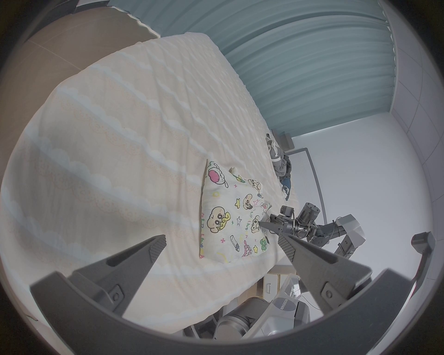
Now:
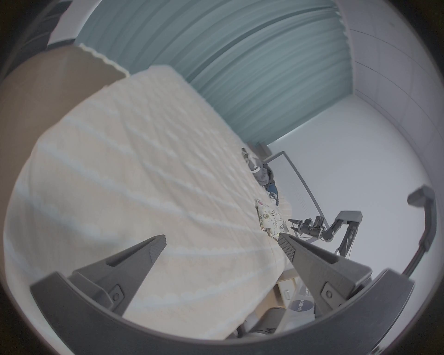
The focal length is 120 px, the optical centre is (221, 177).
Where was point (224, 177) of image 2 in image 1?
[245, 158]
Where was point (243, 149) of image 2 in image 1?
[267, 135]
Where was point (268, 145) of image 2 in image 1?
[293, 138]
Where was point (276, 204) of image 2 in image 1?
[286, 199]
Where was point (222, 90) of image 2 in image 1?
[258, 70]
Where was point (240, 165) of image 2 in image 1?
[262, 150]
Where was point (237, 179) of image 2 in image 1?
[256, 163]
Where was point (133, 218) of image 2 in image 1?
[148, 177]
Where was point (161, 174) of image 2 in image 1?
[185, 138]
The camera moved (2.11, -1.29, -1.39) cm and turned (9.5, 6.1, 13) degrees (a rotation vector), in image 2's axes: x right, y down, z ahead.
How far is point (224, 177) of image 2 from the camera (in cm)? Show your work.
Same point in image 1: (245, 158)
Lens distortion: small
Without the rotation = (245, 158) rotated by (-9.5, -6.1, -13) degrees = (229, 175)
Shift in x = 229 - 224 = 5 px, too small to triangulate
Estimated depth ≈ 49.4 cm
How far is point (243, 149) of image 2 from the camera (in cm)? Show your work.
Same point in image 1: (267, 135)
Lens distortion: small
Without the rotation = (267, 135) rotated by (-9.5, -6.1, -13) degrees = (244, 150)
Shift in x = 244 - 243 = 1 px, too small to triangulate
Estimated depth ≈ 122.2 cm
